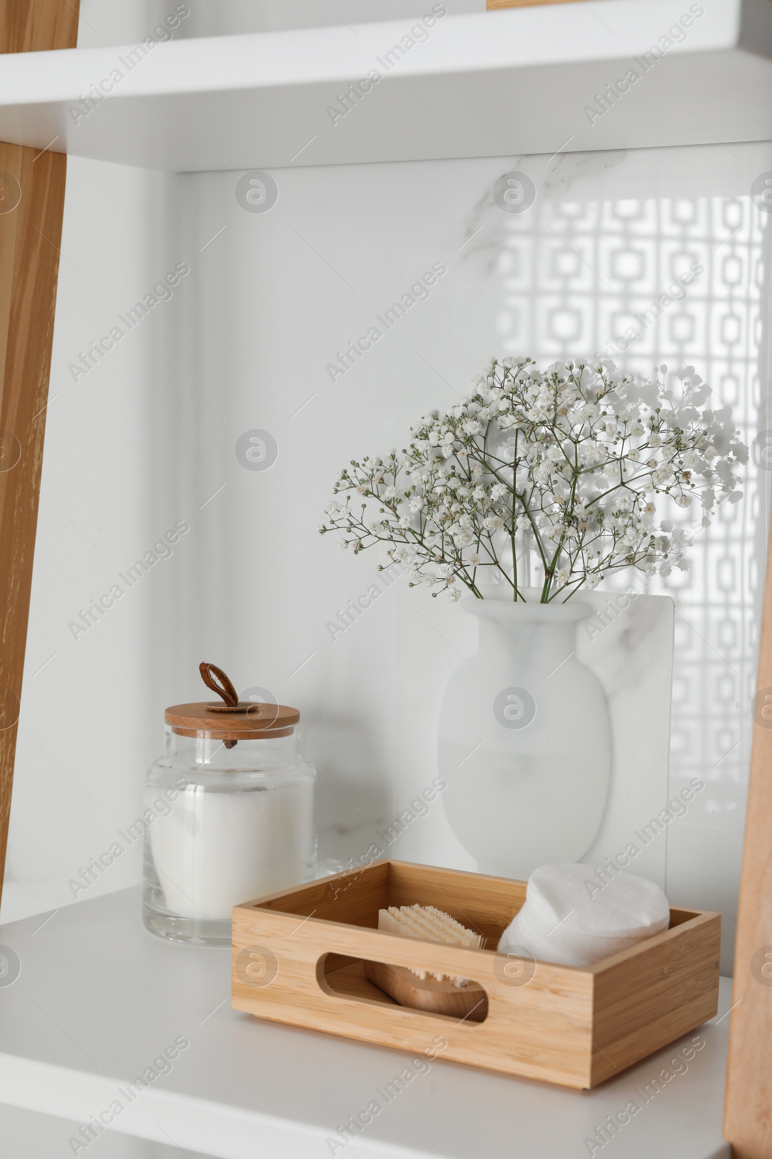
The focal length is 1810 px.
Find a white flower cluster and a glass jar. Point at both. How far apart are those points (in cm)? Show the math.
White flower cluster: at (545, 480), depth ≈ 80.9 cm
Glass jar: at (224, 818), depth ≈ 80.1 cm
Offset across the image ≈ 20.8 cm
Depth offset = 80.9 - 80.1 = 0.8 cm
Total distance = √(offset across the image² + depth offset²) = √(20.8² + 0.8²) = 20.8 cm
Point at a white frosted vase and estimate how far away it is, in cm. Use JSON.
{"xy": [524, 737], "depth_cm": 81.7}
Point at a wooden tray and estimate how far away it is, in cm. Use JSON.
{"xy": [521, 992], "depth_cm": 66.7}
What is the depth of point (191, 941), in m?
0.808
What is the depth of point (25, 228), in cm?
78.3
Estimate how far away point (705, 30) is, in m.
0.639
